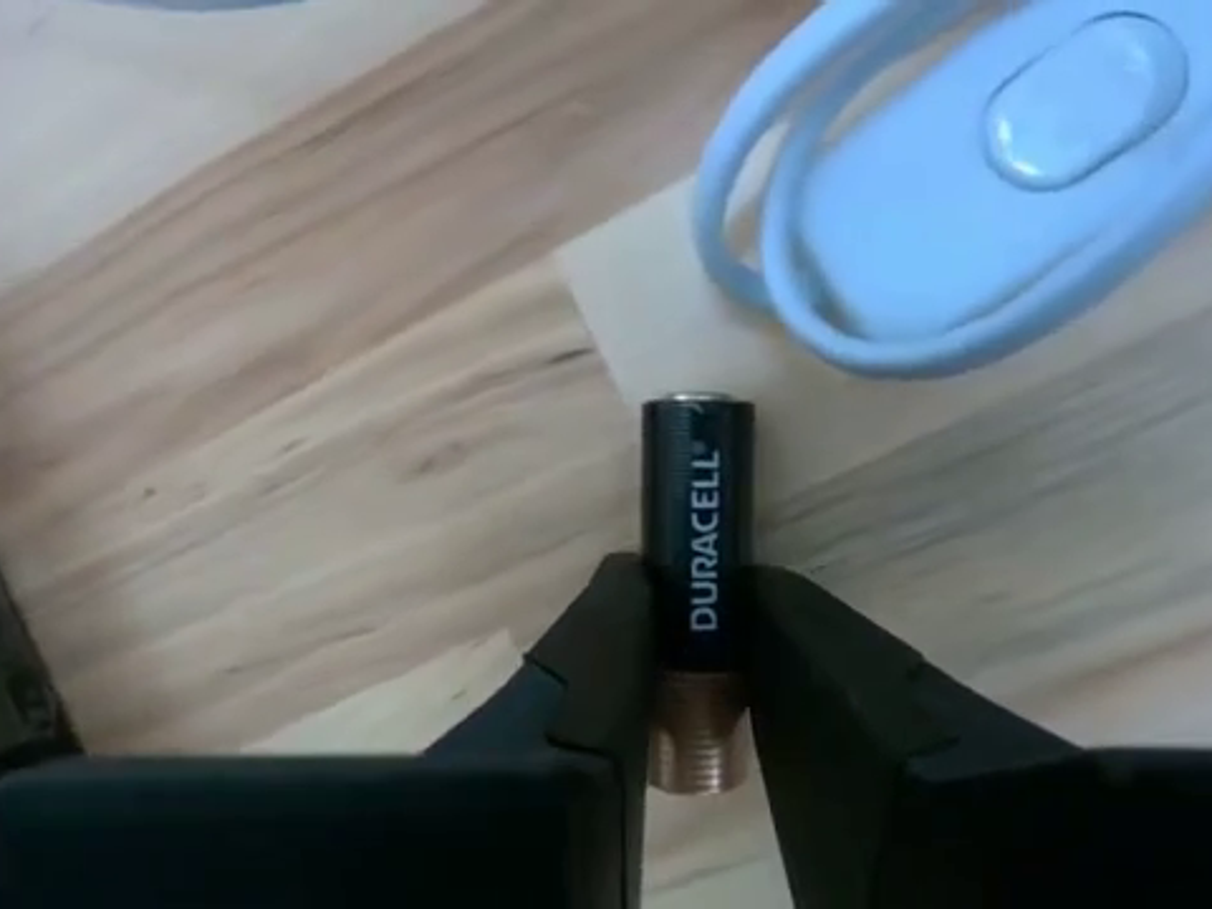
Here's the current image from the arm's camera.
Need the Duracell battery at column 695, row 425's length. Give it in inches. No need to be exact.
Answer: 2
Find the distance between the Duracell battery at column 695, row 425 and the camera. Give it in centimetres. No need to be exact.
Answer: 9
